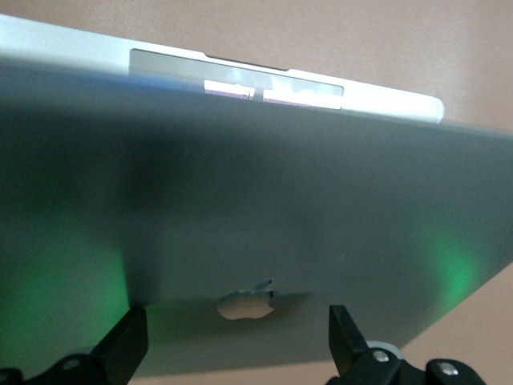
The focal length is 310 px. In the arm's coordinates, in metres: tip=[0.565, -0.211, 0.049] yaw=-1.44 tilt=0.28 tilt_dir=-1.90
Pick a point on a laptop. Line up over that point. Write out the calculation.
Laptop: at (29, 40)
Spot straight below the gripper: (238, 311)
Error right in the picture ≈ -0.095 m
Error up in the picture ≈ 0.141 m
Picture right, in the arm's axes = (cos(yaw), sin(yaw)) = (cos(-1.44), sin(-1.44)) = (0.130, -0.991)
Picture up, in the arm's axes = (-sin(yaw), cos(yaw)) = (0.991, 0.130)
Move = error right × picture right + error up × picture up = -0.095 × (0.130, -0.991) + 0.141 × (0.991, 0.130) = (0.127, 0.112) m
Goal = tip + move = (0.565, -0.211) + (0.127, 0.112) = (0.692, -0.099) m
Distance to move = √(0.127² + 0.112²) = 0.169 m
Lined up before the move (within 0.02 m)? 0.169 ≥ 0.02, so no
